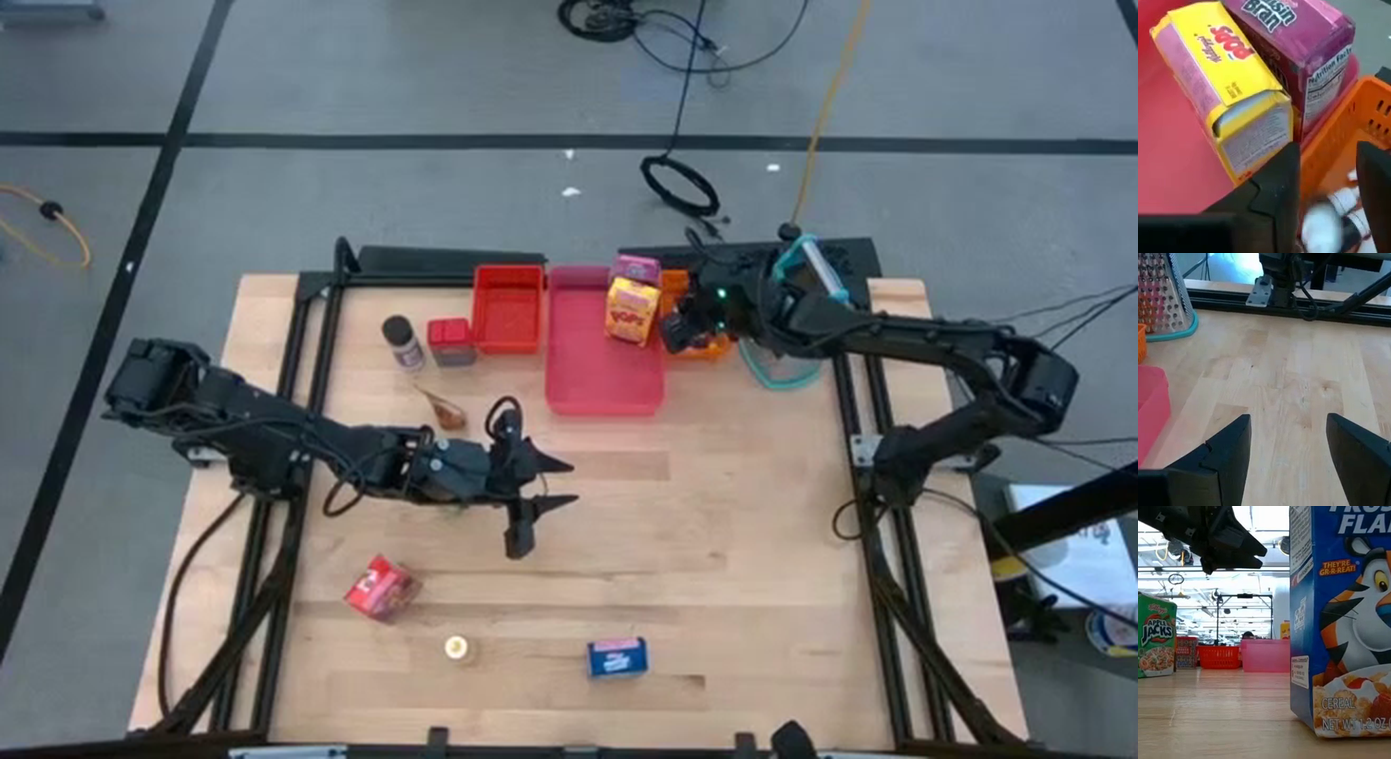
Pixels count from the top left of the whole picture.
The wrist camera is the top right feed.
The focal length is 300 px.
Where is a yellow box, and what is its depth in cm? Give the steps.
Location: (1228, 102)
Opposite edges: (1192, 103), (1265, 63)
Size in pixels = sqrt((1265 - 1192)^2 + (103 - 63)^2) = 83 px
True size: about 3.6 cm
Depth = focal length * true size / size in pixels = 300 * 3.6 / 83 = 13.0 cm
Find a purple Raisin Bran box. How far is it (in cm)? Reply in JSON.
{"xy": [1296, 22], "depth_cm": 14.8}
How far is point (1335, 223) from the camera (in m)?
0.189
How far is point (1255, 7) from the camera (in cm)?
15.2
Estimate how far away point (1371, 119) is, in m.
0.239
